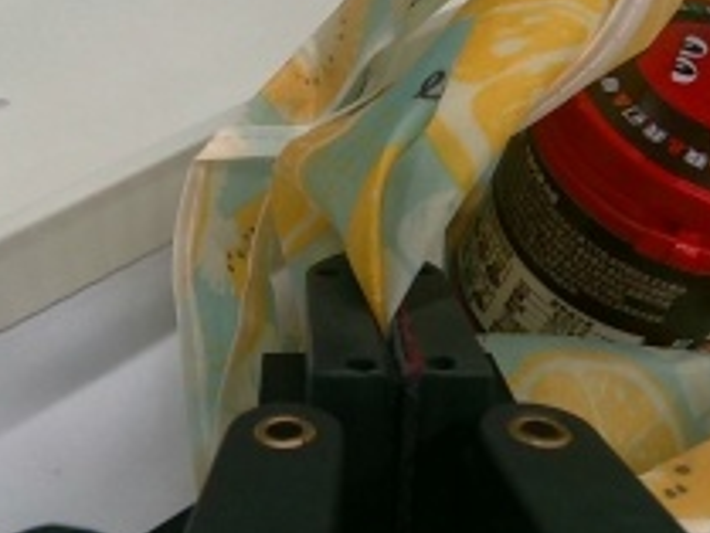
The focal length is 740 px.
Locate the can and estimate the distance from the camera (mm).
column 698, row 171, 132 millimetres

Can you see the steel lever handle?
No

Give a pixel on the cloth, and its distance along the optical axis in mm.
column 341, row 154, 103 millimetres

